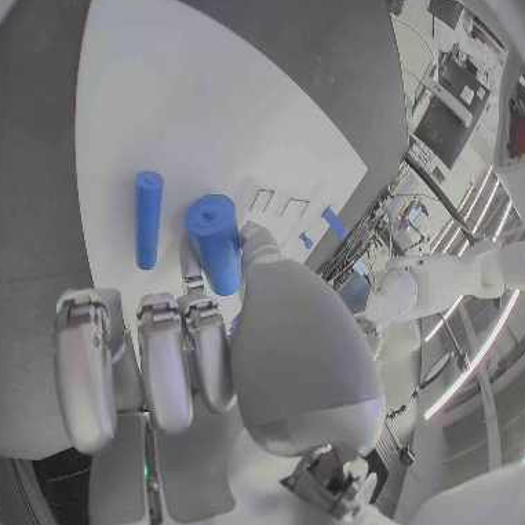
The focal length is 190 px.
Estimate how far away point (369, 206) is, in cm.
54.7
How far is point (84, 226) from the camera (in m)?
0.078
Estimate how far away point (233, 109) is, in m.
0.091
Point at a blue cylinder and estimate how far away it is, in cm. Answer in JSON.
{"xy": [148, 183], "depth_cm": 8.0}
